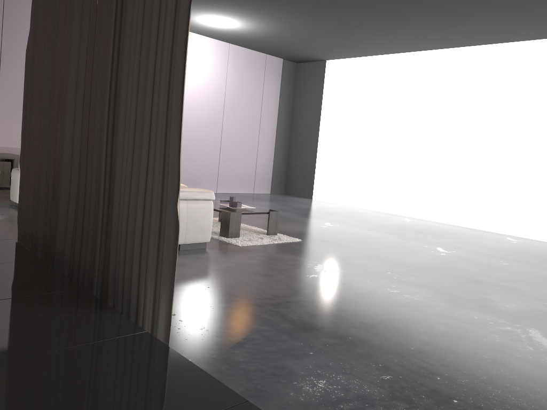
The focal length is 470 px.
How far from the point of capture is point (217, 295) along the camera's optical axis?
298 centimetres

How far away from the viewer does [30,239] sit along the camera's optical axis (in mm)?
2938

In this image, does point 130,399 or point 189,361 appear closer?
point 130,399

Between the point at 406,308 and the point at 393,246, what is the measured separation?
2.33m

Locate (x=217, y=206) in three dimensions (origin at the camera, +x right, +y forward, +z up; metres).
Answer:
(-0.62, 5.24, -0.28)

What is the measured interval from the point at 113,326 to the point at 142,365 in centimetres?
30

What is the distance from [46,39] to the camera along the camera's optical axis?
281 cm

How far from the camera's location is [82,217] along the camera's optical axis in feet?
7.80

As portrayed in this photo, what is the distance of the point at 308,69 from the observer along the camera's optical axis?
1052cm

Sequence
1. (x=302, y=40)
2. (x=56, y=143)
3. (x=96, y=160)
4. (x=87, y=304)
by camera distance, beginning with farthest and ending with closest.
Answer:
(x=302, y=40), (x=56, y=143), (x=96, y=160), (x=87, y=304)

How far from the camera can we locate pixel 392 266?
4.30 m

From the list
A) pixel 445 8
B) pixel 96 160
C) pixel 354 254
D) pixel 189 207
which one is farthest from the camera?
pixel 445 8

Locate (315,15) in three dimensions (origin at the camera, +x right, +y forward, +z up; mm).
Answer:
(620, 7001, 2456)

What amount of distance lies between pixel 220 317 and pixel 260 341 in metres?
0.36

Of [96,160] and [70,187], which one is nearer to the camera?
[96,160]

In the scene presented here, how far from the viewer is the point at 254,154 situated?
1015 cm

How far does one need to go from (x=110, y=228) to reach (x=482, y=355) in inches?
76.6

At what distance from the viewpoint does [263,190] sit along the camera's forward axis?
10.5 meters

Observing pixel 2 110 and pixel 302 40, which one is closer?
pixel 2 110

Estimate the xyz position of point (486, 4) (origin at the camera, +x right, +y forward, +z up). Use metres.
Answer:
(2.63, 5.84, 2.19)

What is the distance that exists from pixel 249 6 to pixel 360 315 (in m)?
5.28

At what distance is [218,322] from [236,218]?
238 centimetres

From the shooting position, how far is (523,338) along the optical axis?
2727 mm
